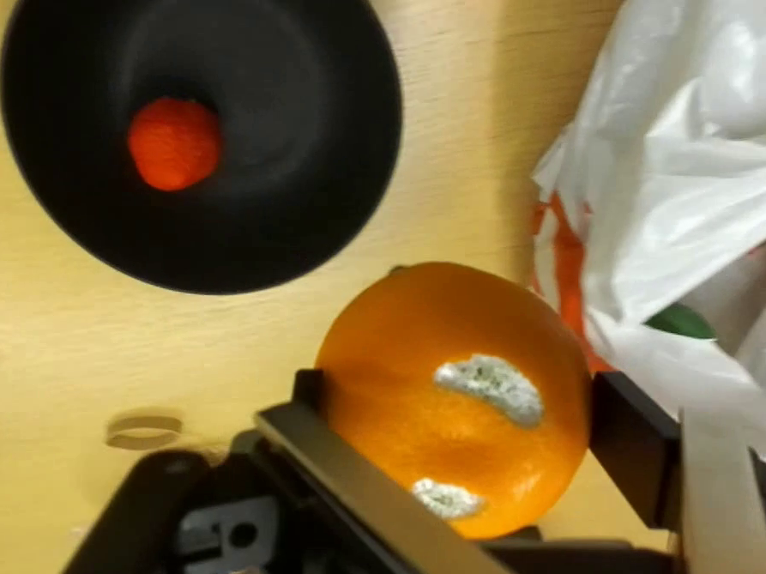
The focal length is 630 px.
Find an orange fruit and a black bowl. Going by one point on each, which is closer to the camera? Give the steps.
Orange fruit: at (450, 399), depth ~ 13.9 cm
Black bowl: at (291, 193), depth ~ 35.2 cm
Comparison: 13.9 < 35.2
Answer: orange fruit
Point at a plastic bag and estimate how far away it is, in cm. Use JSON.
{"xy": [685, 220], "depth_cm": 23.1}
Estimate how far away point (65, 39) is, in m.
0.28
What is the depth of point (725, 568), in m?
0.08
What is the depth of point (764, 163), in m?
0.22
